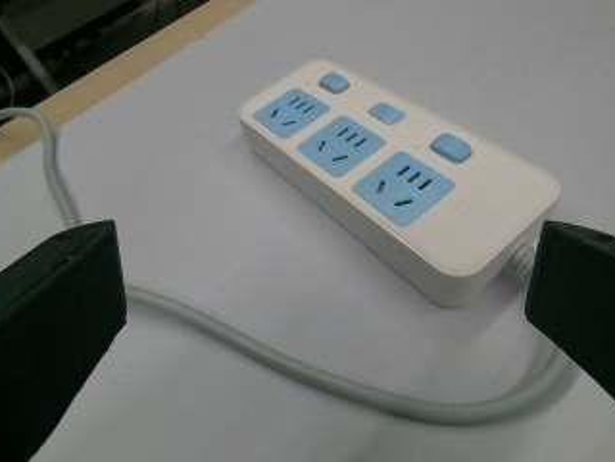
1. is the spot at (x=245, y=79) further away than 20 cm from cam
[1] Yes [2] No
[1]
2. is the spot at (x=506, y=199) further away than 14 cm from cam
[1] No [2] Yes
[2]
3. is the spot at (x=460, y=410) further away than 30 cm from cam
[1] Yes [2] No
[2]
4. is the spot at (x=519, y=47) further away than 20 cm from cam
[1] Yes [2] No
[1]
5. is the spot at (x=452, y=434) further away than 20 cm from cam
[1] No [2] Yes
[1]
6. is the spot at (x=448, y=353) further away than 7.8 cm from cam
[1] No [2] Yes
[2]
